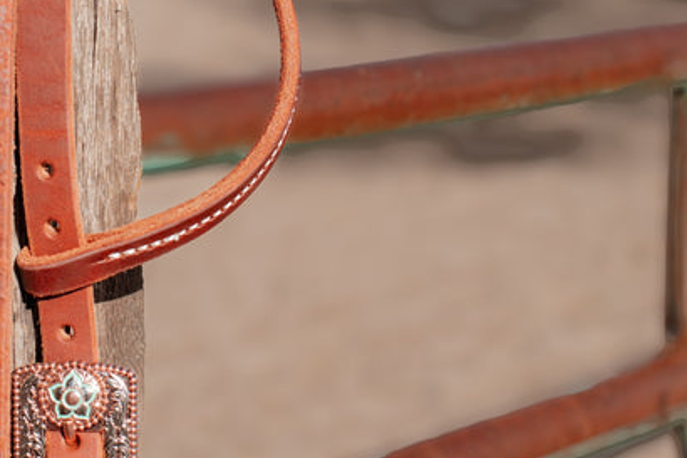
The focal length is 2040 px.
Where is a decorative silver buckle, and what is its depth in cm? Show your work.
Location: (74, 416)
Edges: (12, 411), (136, 428)
Size in pixels = sqrt((136 - 12)^2 + (428 - 411)^2) = 125 px
Real size ≈ 4.1 cm
Depth = focal length * real size / size in pixels = 2040 * 4.1 / 125 = 66.9 cm
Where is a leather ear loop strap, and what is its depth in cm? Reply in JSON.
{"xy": [275, 130], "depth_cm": 70.4}
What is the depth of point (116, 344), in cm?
72.1
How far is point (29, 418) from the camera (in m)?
0.67
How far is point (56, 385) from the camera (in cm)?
66.9
